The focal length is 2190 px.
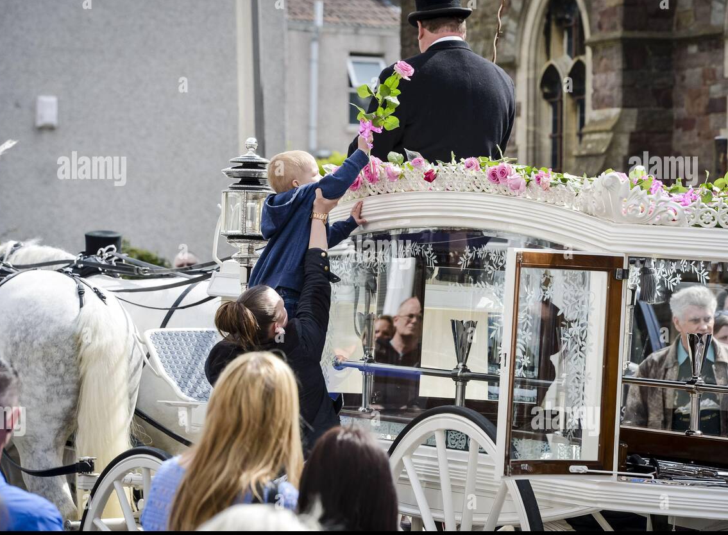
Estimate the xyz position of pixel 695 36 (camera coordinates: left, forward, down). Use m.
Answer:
(-3.93, 25.98, -2.73)

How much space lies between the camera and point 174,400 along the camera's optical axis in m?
11.5

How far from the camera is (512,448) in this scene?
7840 mm

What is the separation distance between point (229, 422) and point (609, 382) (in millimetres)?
2699

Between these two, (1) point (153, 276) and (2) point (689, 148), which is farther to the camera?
(2) point (689, 148)

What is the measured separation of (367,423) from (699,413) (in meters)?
1.43

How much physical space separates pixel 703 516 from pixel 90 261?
20.7ft

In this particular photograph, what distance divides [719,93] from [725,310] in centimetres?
1736

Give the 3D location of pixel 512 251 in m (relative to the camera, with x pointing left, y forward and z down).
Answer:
(-0.53, 7.83, -0.06)

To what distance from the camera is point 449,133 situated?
981 cm

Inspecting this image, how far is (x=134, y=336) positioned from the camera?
11208 millimetres

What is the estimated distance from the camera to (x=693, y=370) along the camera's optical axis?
8.79 meters

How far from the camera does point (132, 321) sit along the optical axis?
40.2 ft

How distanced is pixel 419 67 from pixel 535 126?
22.0 meters

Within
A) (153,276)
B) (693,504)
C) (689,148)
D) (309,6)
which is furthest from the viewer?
(309,6)

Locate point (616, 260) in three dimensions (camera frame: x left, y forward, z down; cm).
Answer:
(-91, 792, -3)

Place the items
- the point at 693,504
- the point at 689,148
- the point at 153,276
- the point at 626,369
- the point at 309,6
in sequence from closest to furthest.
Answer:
the point at 693,504 → the point at 626,369 → the point at 153,276 → the point at 689,148 → the point at 309,6

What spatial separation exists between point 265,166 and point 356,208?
206cm

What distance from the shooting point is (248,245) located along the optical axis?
10872 mm

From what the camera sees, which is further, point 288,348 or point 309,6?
point 309,6

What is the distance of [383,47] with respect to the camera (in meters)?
57.9

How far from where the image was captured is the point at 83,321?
10491 millimetres
